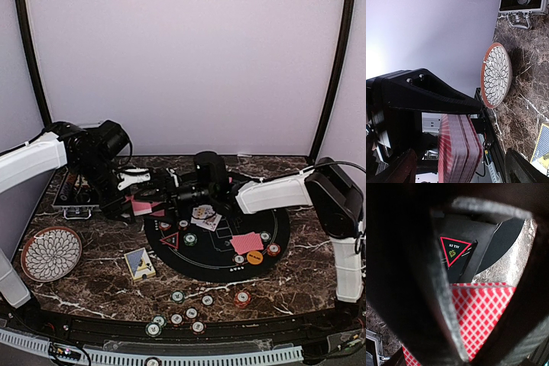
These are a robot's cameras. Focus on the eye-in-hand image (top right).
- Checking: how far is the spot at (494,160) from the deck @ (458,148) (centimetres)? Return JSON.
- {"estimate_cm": 41.6}
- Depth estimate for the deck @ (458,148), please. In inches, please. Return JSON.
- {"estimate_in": 2.5}
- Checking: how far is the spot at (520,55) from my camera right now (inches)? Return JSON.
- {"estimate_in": 11.9}
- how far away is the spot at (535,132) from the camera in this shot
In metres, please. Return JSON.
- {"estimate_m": 0.229}
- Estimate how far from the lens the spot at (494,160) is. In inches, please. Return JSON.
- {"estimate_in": 15.7}
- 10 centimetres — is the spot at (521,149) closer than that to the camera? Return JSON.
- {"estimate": false}
